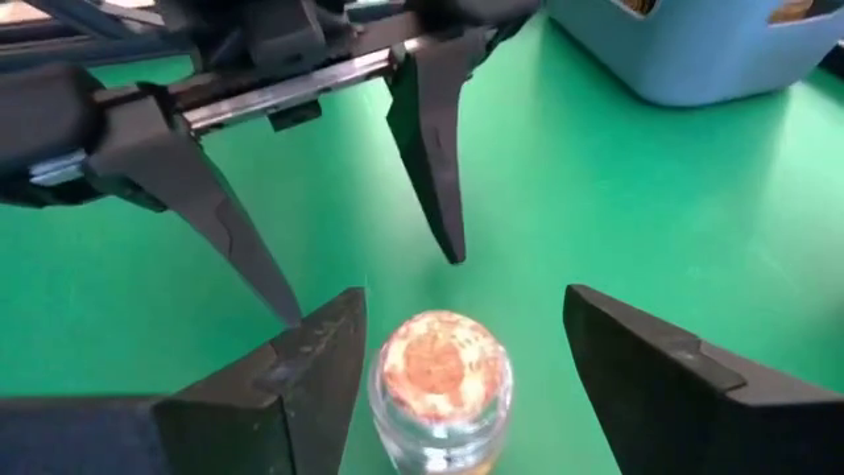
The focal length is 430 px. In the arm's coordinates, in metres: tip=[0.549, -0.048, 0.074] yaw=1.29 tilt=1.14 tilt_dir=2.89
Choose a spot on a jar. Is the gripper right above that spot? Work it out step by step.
Jar: at (441, 383)
Where the gripper would land: (462, 321)
Error right in the image ≈ -0.007 m
Error up in the image ≈ -0.017 m
Image right, in the arm's axes = (cos(yaw), sin(yaw)) = (cos(1.29), sin(1.29)) = (0.277, 0.961)
Image up, in the arm's axes = (-sin(yaw), cos(yaw)) = (-0.961, 0.277)
Move = error right × image right + error up × image up = -0.007 × (0.277, 0.961) + (-0.017) × (-0.961, 0.277) = (0.014, -0.011) m
New position = tip + move = (0.549, -0.048) + (0.014, -0.011) = (0.563, -0.059) m
Distance to move = √(0.014² + (-0.011)²) = 0.018 m
Lined up (within 0.02 m)? 0.018 < 0.02, so yes
